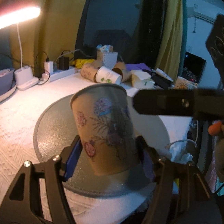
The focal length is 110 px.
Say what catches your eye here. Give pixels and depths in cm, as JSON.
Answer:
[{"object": "round grey mat", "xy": [52, 131], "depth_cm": 18.9}]

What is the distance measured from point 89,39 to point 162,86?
526mm

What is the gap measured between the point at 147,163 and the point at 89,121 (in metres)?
0.06

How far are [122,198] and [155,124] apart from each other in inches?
7.67

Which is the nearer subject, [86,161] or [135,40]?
[86,161]

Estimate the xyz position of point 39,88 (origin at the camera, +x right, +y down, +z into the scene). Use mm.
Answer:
(-281, -93, 335)

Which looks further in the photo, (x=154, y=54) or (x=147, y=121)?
(x=154, y=54)

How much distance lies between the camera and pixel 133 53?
1.12 metres

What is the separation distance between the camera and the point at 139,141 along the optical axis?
102 millimetres

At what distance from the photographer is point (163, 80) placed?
52.7 centimetres

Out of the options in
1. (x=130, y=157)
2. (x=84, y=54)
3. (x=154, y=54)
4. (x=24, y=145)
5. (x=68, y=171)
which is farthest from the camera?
(x=154, y=54)

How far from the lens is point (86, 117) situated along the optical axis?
3.78 inches

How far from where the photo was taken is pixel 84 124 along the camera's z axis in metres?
0.10

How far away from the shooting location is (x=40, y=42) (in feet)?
1.06

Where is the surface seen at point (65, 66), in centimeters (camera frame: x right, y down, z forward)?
(-22.5, -22.5, 44.8)

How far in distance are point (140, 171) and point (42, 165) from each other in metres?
0.15

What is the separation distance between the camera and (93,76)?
400 millimetres

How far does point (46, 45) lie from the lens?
344mm
